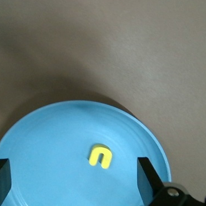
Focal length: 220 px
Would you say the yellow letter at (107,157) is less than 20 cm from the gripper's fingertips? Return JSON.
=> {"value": true}
